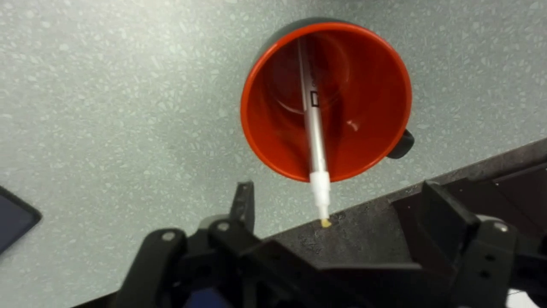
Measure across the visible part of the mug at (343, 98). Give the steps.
Real size ≈ 8.8 cm
Edge pixels: (240, 104), (411, 95)
Size in the image = √((411 − 240)² + (104 − 95)²) = 171 px
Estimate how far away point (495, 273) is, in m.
0.085
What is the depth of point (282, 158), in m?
0.188
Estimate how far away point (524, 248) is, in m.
0.110
